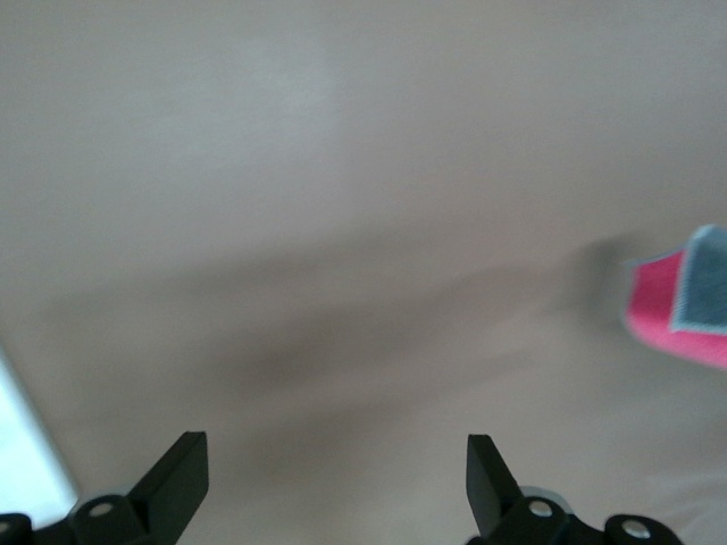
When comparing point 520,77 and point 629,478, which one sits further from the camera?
point 629,478

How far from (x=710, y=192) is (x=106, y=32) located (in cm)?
66.8

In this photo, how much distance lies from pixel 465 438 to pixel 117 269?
16.96 inches

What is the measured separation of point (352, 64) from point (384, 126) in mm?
64

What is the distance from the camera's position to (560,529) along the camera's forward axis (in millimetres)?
98

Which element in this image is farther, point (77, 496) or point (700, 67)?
point (700, 67)

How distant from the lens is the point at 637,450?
60.7 centimetres

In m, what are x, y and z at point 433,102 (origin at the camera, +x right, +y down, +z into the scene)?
(0.066, -0.175, 0.439)

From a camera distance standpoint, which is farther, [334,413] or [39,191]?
[334,413]

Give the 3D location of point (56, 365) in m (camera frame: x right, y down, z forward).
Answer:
(-0.299, 0.084, 0.420)

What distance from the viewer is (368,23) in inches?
16.10

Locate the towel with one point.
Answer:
(692, 304)

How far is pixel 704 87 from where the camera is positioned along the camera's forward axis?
0.498m

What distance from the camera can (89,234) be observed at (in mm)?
400

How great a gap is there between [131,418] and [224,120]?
0.311m

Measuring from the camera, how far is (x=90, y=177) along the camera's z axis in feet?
1.278

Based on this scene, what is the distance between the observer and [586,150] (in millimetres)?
486

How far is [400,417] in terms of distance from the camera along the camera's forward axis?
20.23 inches
